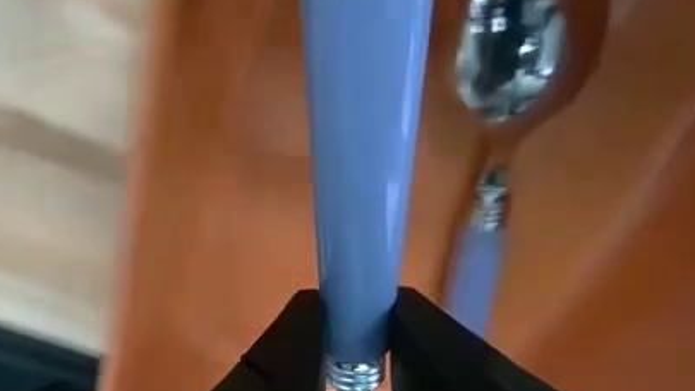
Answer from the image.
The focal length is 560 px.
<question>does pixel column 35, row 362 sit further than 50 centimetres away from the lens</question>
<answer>no</answer>
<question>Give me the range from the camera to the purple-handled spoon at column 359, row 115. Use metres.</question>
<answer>0.080</answer>
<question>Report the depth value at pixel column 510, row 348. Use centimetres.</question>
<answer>20.0</answer>
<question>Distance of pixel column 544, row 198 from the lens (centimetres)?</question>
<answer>16.7</answer>
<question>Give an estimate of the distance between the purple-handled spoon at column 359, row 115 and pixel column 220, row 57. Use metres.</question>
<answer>0.079</answer>
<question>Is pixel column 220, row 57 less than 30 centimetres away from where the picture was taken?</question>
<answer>yes</answer>
